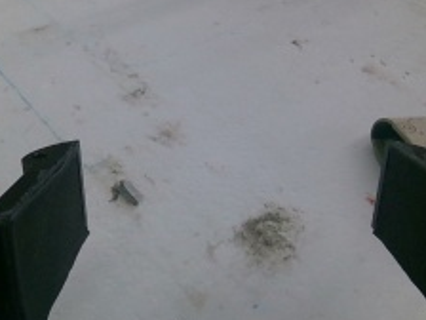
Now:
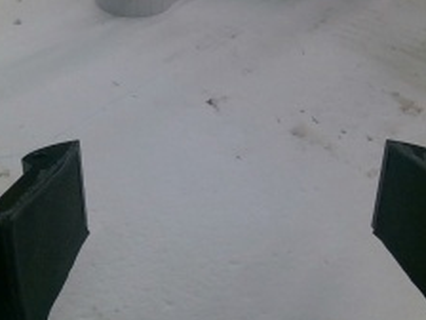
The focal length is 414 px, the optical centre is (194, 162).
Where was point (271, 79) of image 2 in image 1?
[346, 30]
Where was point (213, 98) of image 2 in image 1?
[297, 39]
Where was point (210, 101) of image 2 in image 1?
[294, 42]
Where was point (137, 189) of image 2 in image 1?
[236, 95]
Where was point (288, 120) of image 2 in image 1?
[360, 61]
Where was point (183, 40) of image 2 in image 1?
out of view
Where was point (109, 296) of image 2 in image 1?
[217, 158]
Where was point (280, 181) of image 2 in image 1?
[351, 102]
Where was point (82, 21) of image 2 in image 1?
out of view
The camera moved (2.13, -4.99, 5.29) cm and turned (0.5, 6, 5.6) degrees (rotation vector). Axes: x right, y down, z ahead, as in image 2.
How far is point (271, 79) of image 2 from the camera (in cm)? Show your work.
In image 1: (346, 30)
Lens distortion: small
Corrected for the turn = (346, 30) rotated by (-0.5, -6, -5.6) degrees = (285, 26)
Shift in y = 26 - 79 = -53 px
Pixels from centre = 26 - 162 = -136 px
Depth = (focal length · move down - pixels from centre · move ahead) / shift = (414 · (-4.99) - (-136) · 5.29) / (-53) = (-2065.86 - (-719.44)) / (-53) = -1346.42 / (-53) = 25.4 cm
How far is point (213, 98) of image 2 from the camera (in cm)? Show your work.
In image 1: (297, 39)
Lens distortion: small
Corrected for the turn = (297, 39) rotated by (-0.5, -6, -5.6) degrees = (240, 38)
Shift in y = 38 - 98 = -60 px
Pixels from centre = 38 - 162 = -124 px
Depth = (focal length · move down - pixels from centre · move ahead) / shift = (414 · (-4.99) - (-124) · 5.29) / (-60) = (-2065.86 - (-655.96)) / (-60) = -1409.9 / (-60) = 23.5 cm
